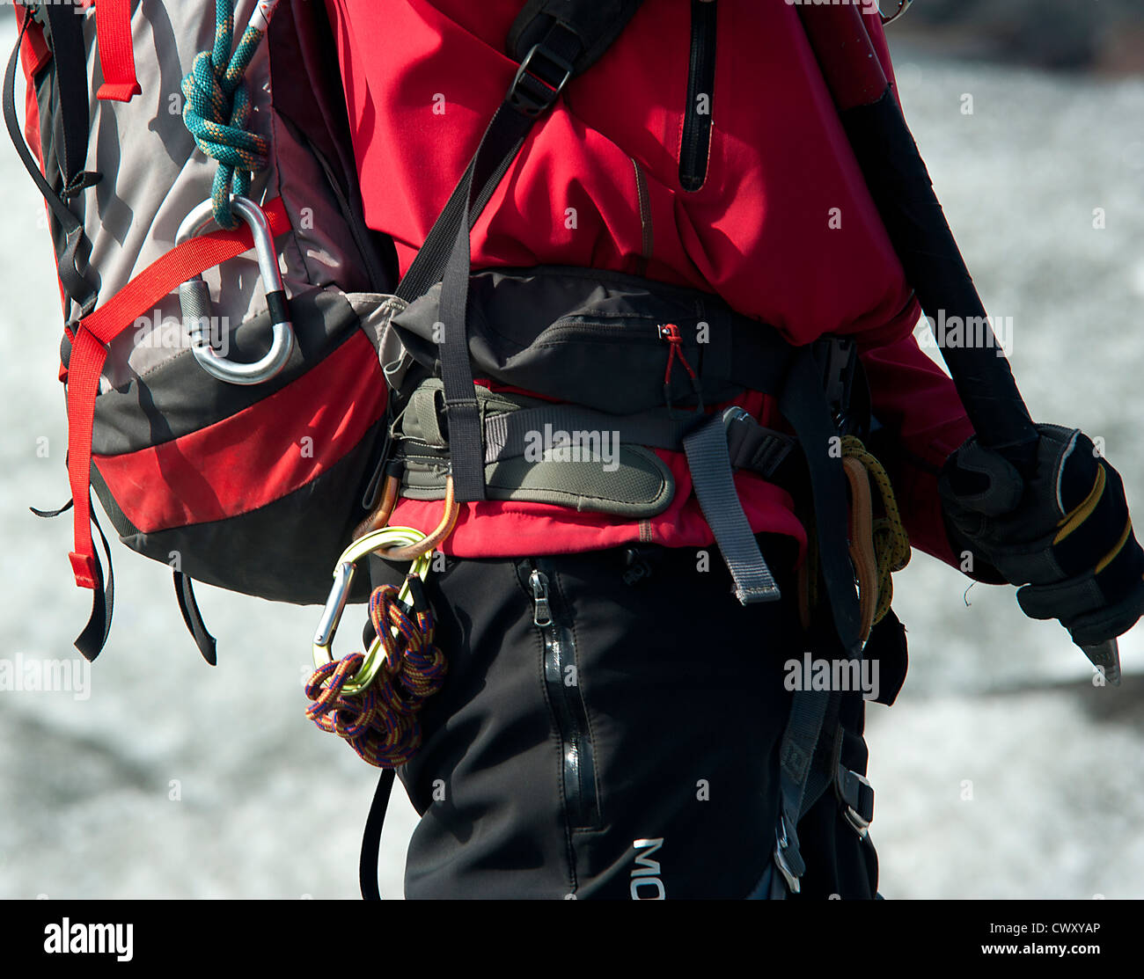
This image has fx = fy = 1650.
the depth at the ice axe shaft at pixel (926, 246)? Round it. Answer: 104 cm.
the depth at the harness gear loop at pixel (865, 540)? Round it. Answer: 110 cm.
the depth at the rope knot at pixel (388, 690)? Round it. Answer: 102 cm.
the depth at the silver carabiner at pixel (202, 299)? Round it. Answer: 104 cm.
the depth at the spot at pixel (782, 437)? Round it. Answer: 104 cm.
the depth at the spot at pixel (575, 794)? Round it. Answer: 98 cm.
